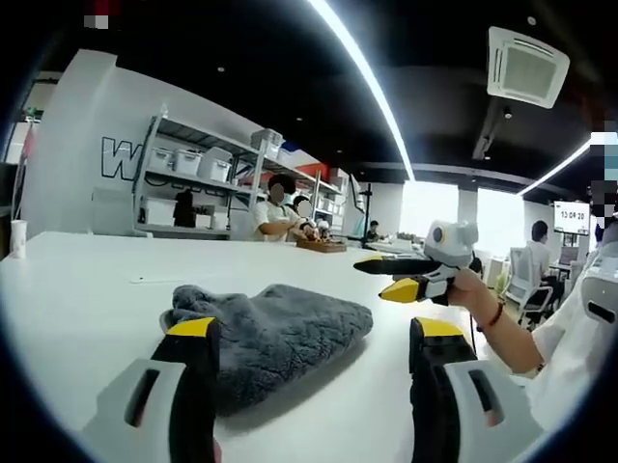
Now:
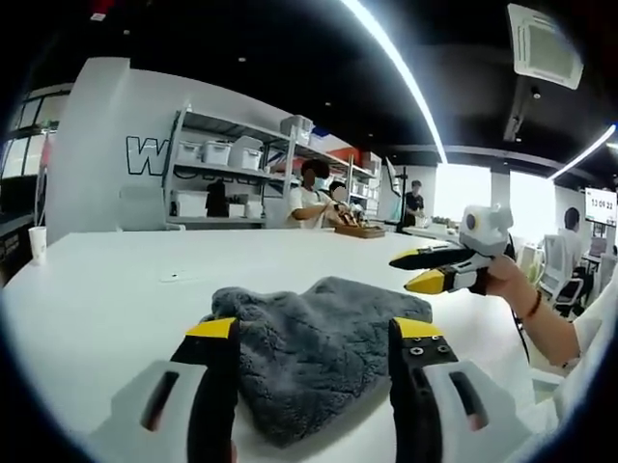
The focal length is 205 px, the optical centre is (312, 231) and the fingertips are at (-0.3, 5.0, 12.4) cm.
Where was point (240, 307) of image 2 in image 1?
[195, 302]
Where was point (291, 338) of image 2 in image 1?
[237, 329]
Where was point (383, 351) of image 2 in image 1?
[312, 344]
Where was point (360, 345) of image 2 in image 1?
[291, 337]
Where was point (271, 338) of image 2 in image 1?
[219, 328]
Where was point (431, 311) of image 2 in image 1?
[370, 315]
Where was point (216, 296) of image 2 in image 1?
[177, 292]
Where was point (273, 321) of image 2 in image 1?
[223, 316]
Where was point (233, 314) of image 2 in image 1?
[188, 307]
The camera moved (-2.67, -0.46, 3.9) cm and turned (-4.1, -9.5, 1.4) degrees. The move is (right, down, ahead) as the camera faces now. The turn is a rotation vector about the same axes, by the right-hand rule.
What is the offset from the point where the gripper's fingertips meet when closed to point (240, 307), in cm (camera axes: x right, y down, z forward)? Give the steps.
Same point in image 1: (195, 302)
Lens distortion: too large to triangulate
Depth by eye ≈ 17.3 cm
Right of the camera ≈ -6.7 cm
Down from the camera ≈ 7.2 cm
From the fingertips = (right, down, depth) − fingertips = (-6.7, 7.2, 17.3) − (-0.3, 5.0, 12.4) = (-6.4, 2.2, 4.9) cm
Would closing now pinch that exact spot? no
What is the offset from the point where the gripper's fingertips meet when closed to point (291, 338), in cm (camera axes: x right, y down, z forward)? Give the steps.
Same point in image 1: (237, 329)
Lens distortion: too large to triangulate
Depth by eye ≈ 16.0 cm
Right of the camera ≈ -1.9 cm
Down from the camera ≈ 9.3 cm
From the fingertips = (right, down, depth) − fingertips = (-1.9, 9.3, 16.0) − (-0.3, 5.0, 12.4) = (-1.6, 4.3, 3.6) cm
Would closing now pinch that exact spot? no
